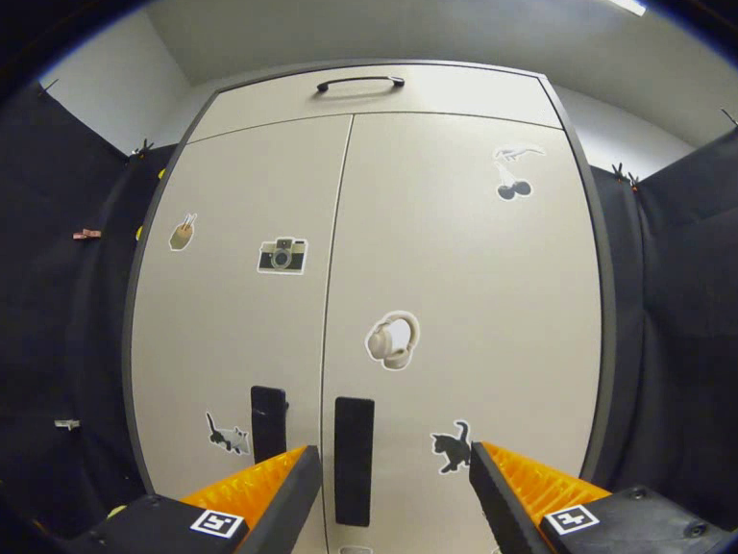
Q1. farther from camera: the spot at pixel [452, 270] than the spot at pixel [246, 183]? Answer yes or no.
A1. no

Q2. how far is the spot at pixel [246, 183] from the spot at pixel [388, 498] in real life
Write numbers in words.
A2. twenty-six centimetres

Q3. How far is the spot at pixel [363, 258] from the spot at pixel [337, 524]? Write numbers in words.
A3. nineteen centimetres

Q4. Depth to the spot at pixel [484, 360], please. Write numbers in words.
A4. fifteen centimetres

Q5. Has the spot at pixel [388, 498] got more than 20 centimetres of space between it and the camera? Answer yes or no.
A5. no

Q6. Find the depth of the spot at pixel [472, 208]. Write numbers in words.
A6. seventeen centimetres

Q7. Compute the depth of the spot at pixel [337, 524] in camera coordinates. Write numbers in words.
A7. thirteen centimetres

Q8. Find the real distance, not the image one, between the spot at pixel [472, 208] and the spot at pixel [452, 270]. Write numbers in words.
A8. five centimetres

